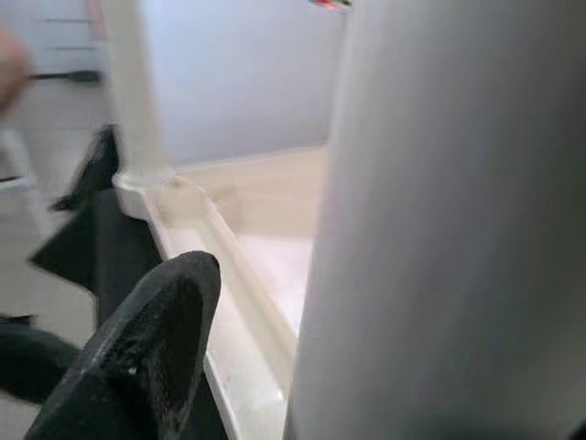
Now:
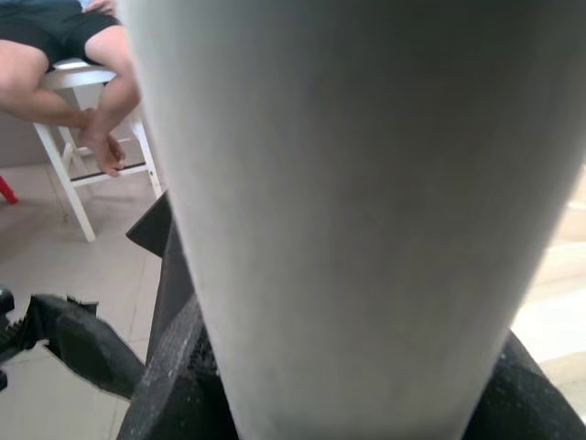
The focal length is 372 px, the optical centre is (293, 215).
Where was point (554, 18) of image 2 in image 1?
out of view
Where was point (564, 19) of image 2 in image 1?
out of view
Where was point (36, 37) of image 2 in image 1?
out of view
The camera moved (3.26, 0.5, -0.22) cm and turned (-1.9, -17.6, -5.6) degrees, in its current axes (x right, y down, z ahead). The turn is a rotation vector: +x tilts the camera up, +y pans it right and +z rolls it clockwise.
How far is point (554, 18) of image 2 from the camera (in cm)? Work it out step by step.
Same point in image 1: out of view, so can't triangulate
Depth: about 3.8 cm
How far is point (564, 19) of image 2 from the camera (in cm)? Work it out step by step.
Same point in image 1: out of view, so can't triangulate
Depth: about 3.8 cm
